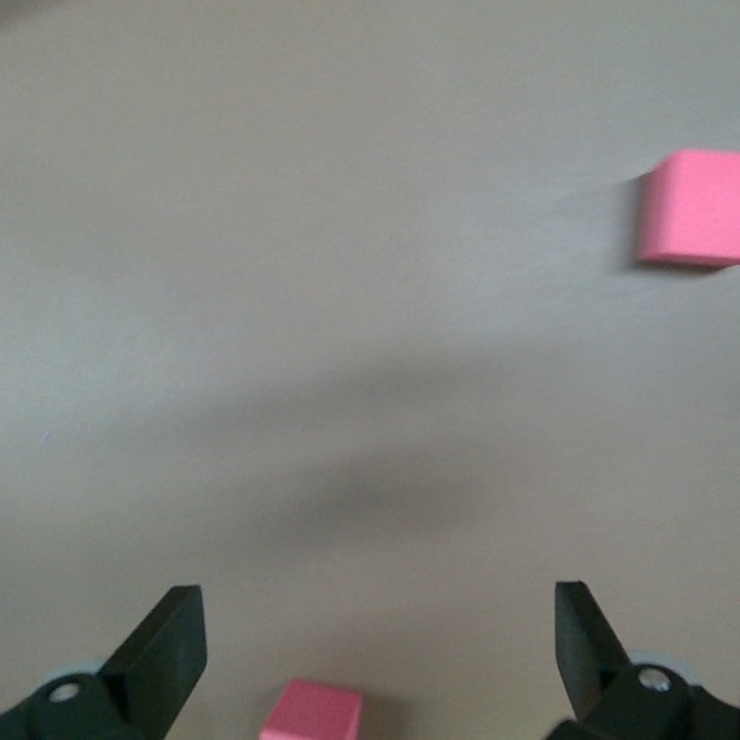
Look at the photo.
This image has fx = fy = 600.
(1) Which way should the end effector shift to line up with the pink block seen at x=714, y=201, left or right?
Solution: right
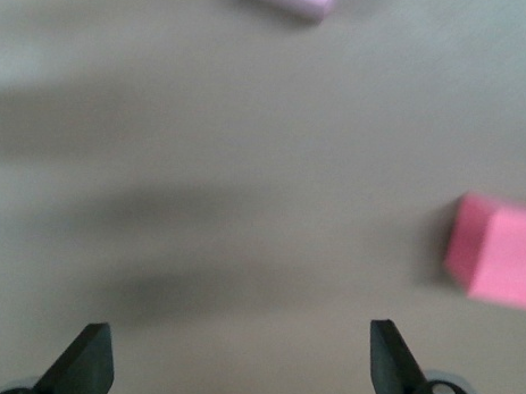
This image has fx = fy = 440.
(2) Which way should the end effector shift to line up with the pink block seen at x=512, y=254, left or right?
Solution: right
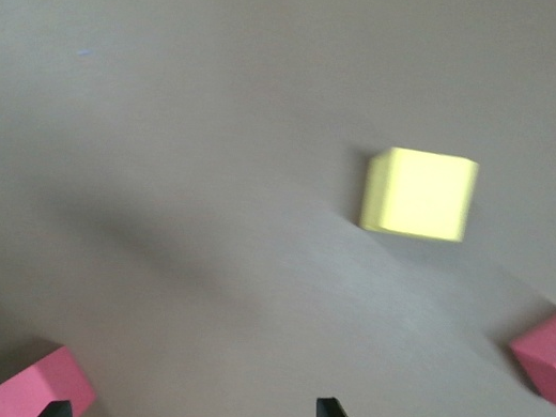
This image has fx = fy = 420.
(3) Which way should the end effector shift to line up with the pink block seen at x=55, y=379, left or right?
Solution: left
